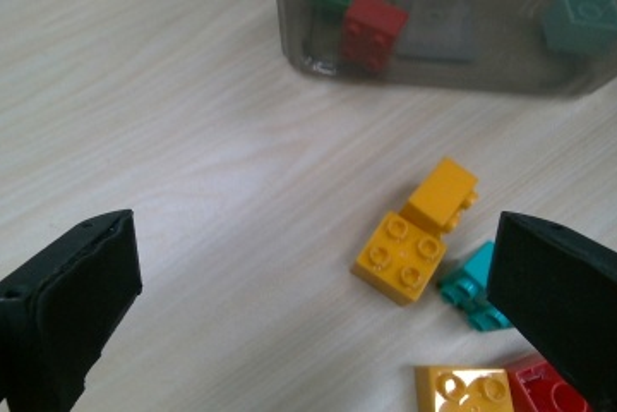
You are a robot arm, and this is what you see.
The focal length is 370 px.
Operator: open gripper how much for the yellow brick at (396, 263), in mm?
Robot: approximately 31 millimeters
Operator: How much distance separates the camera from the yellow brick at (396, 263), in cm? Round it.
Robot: approximately 17 centimeters
